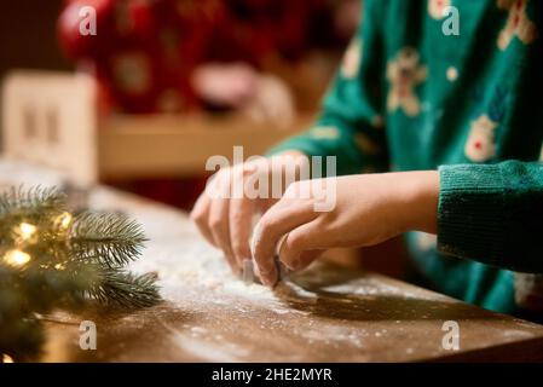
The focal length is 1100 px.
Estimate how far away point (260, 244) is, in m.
0.857
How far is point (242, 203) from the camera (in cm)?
91.3
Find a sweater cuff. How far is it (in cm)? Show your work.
Pixel: (471, 212)
Edges: (469, 165), (473, 258)
Span in pixels = √((473 - 469)² + (258 - 165)²) = 93 px
Real span ≈ 7.0 cm
Depth = focal length · real span / span in pixels = 1100 · 7.0 / 93 = 82.8 cm
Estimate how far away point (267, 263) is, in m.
0.870
